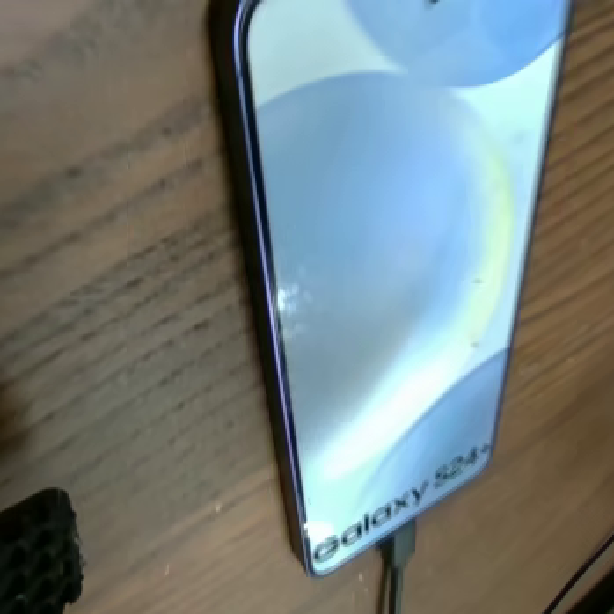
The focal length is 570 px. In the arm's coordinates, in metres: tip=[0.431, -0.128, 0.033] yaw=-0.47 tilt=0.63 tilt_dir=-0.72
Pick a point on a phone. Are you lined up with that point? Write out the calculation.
Phone: pixel (389, 94)
Spot straight below the gripper: (234, 380)
Error right in the image: about 0.033 m
Error up in the image: about 0.057 m
Image right, in the arm's axes = (cos(yaw), sin(yaw)) = (cos(-0.47), sin(-0.47)) = (0.892, -0.453)
Image up, in the arm's axes = (-sin(yaw), cos(yaw)) = (0.453, 0.892)
Move = error right * image right + error up * image up = 0.033 * (0.892, -0.453) + 0.057 * (0.453, 0.892) = (0.055, 0.036) m
Goal = tip + move = (0.431, -0.128) + (0.055, 0.036) = (0.486, -0.092) m
Length of the move = sqrt(0.055^2 + 0.036^2) = 0.066 m
Lined up (within 0.02 m)? 0.066 >= 0.02, so no
